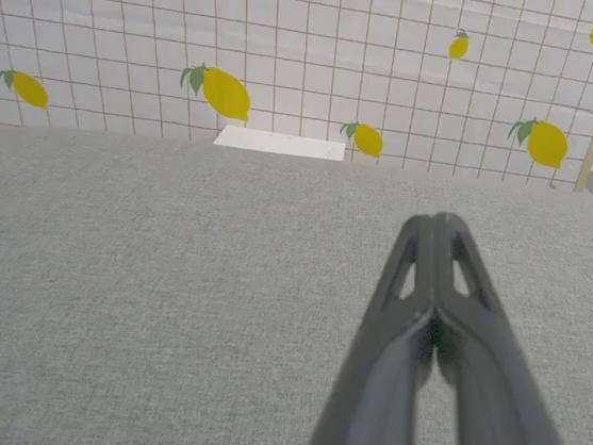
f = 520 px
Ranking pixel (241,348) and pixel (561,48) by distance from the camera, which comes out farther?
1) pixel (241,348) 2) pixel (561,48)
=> 2
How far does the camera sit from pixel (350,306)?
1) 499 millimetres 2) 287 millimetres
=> 2
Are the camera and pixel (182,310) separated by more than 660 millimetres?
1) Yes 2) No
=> 2
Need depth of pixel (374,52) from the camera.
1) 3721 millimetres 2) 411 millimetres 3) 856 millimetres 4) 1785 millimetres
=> 3
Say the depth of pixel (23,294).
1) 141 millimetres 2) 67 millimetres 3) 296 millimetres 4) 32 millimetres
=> 3
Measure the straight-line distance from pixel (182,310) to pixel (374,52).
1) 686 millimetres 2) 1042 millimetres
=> 1
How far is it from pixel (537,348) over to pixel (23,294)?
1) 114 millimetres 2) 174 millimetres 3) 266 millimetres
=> 3
